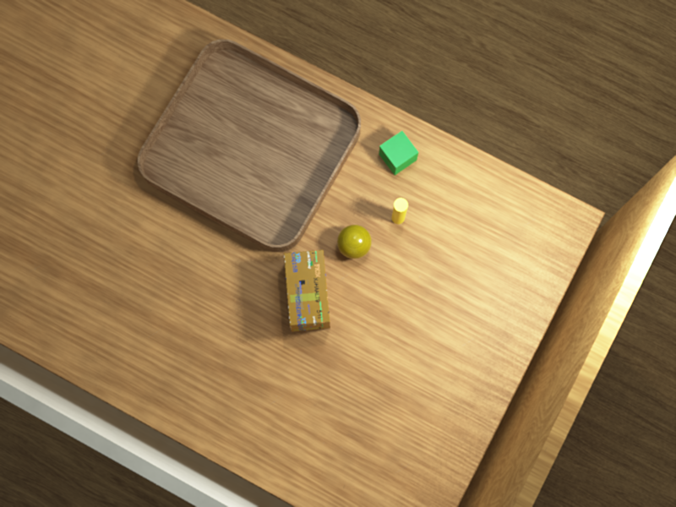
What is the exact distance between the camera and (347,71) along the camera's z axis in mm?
2616

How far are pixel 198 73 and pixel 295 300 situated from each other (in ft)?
1.481

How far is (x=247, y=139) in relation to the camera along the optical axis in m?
1.848

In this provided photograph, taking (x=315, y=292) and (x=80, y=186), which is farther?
(x=80, y=186)

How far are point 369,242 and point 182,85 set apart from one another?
1.369 ft

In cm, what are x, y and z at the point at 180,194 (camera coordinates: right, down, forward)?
(-26.7, -10.0, 182.8)

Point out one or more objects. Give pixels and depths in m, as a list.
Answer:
- tray [250, 144]: 1.846 m
- box [307, 291]: 1.722 m

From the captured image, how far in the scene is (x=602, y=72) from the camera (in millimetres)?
2614

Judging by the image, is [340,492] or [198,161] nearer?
[340,492]

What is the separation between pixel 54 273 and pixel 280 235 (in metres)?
0.384

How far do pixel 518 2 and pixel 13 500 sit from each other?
5.483 feet

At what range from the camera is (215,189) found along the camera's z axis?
6.003 feet

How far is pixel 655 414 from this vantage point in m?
2.444

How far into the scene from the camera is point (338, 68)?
2.618 metres

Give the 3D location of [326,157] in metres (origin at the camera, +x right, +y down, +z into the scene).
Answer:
(-0.019, -0.164, 1.841)

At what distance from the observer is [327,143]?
184.6cm

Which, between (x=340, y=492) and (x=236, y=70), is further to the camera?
(x=236, y=70)

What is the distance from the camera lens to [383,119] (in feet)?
6.096
